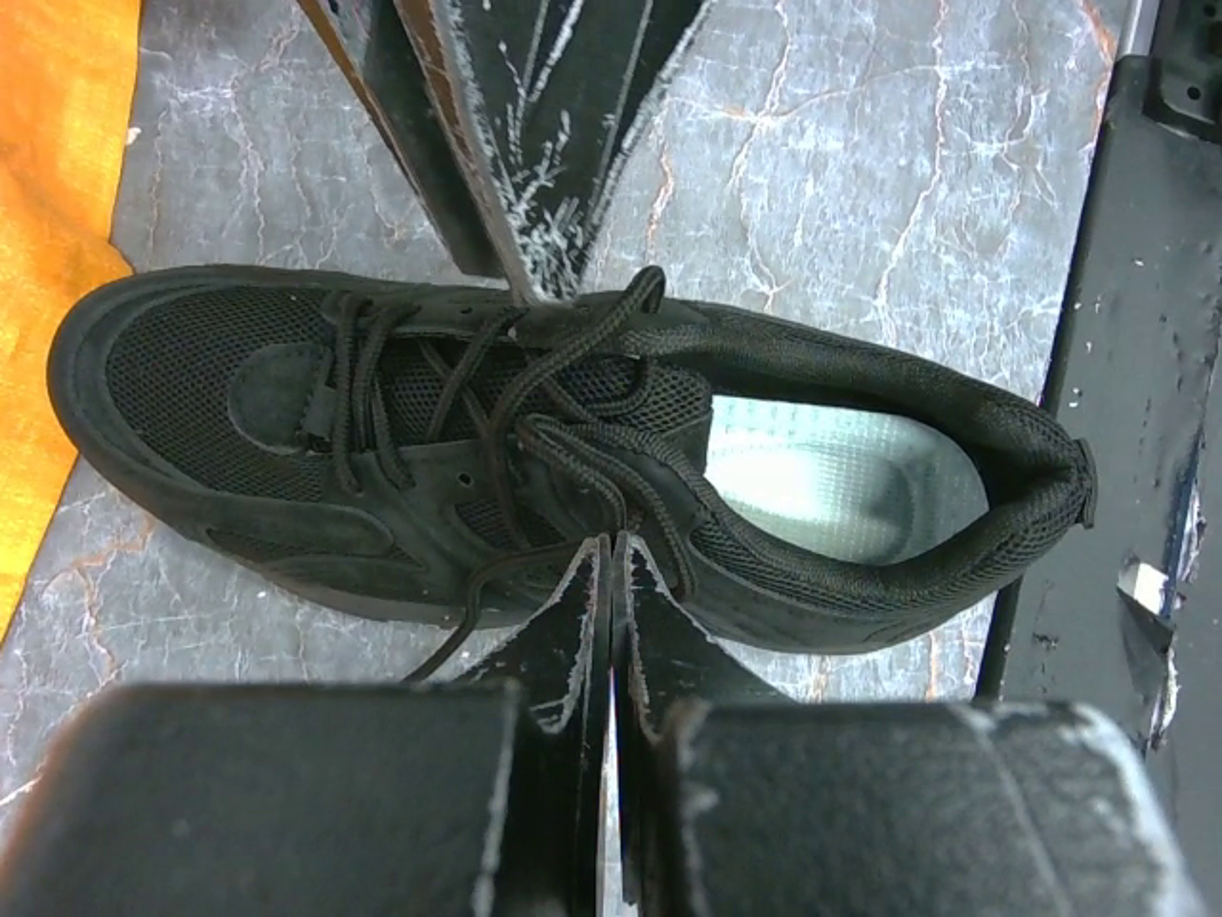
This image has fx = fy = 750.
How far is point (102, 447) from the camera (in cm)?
19.6
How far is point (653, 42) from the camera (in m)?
0.127
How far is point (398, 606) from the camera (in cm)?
22.2
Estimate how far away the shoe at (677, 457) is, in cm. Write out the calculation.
Physical span ≈ 25.4 cm
Endpoints: (65, 428), (1092, 477)
Span in the image = √((1092 − 65)² + (477 − 428)²) = 1028 px
Depth = focal length × physical span ÷ span in the image = 750 × 25.4 ÷ 1028 = 18.5 cm
